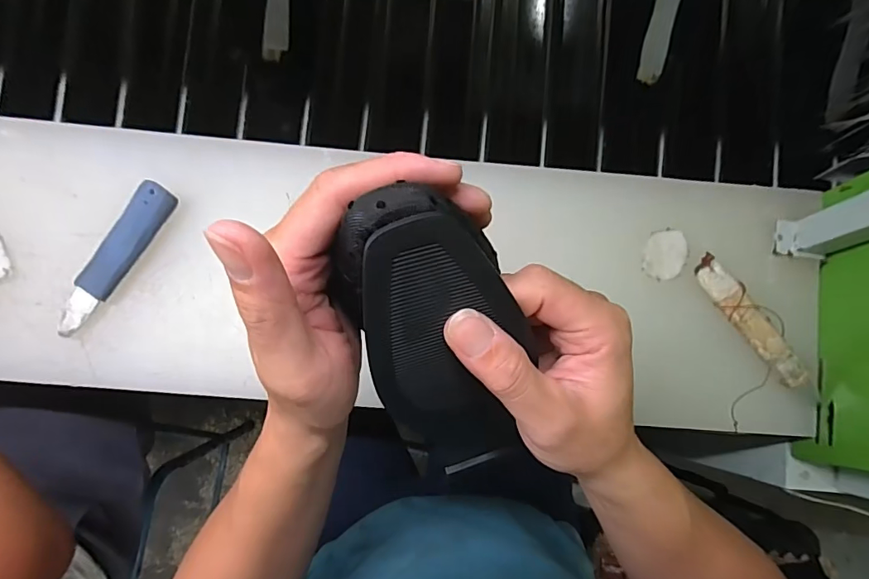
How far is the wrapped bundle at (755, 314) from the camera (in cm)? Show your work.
Opposite edges: (701, 258), (806, 383)
Physical size parallel to the image plane ≈ 15.2 cm
Apparent size = sqrt((806 - 701)^2 + (383 - 258)^2) = 163 px
Focal length ≈ 490 px
Depth = focal length * physical size / apparent size = 490 * 15.2 / 163 = 45.7 cm
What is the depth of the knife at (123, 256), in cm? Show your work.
Opposite edges: (164, 188), (58, 331)
Physical size parallel to the image plane ≈ 15.9 cm
Apparent size = sqrt((164 - 58)^2 + (331 - 188)^2) = 178 px
Depth = focal length * physical size / apparent size = 490 * 15.9 / 178 = 43.8 cm
